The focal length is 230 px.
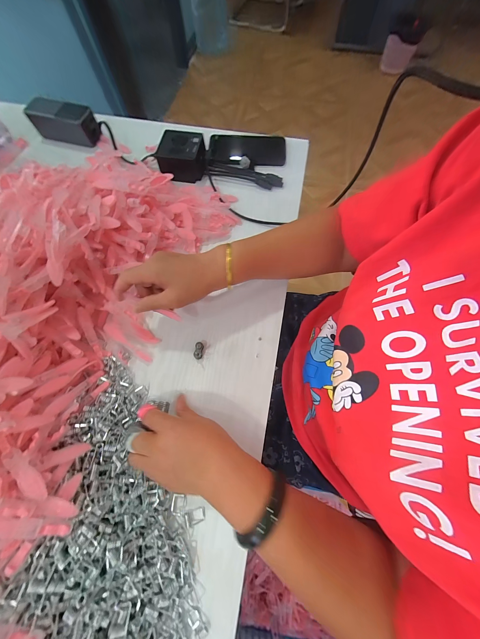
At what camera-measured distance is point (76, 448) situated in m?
0.251

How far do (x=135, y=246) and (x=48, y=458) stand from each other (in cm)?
27.7

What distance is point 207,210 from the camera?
388 millimetres

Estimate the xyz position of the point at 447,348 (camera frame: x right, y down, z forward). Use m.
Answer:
(0.172, 0.024, 0.188)

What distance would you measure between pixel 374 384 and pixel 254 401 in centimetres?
15.1

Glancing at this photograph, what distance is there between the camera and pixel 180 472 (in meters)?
0.227

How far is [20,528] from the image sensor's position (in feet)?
0.648

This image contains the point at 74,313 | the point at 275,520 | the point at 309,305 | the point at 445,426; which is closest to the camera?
the point at 445,426

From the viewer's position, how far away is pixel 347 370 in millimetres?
261

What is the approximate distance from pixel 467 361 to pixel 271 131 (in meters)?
2.667

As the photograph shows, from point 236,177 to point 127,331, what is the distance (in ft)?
1.164

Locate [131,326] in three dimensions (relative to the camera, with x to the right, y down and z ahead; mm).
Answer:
(-160, 10, 333)

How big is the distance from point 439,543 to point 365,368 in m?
0.134

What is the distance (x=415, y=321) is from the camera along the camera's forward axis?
20.9cm

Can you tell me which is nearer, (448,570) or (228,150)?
(448,570)

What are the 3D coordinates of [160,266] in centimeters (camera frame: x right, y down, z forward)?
(-9.1, -6.0, 25.7)

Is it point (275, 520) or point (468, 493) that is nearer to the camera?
point (468, 493)

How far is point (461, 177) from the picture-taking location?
6.84 inches

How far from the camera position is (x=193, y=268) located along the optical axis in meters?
0.269

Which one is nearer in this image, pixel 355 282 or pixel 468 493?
pixel 468 493

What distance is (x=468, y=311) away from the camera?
17.8 centimetres

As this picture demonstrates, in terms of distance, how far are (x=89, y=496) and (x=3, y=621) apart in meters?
0.091

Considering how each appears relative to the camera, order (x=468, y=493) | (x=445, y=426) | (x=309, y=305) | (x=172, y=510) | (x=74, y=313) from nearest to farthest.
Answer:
(x=468, y=493) < (x=445, y=426) < (x=172, y=510) < (x=74, y=313) < (x=309, y=305)
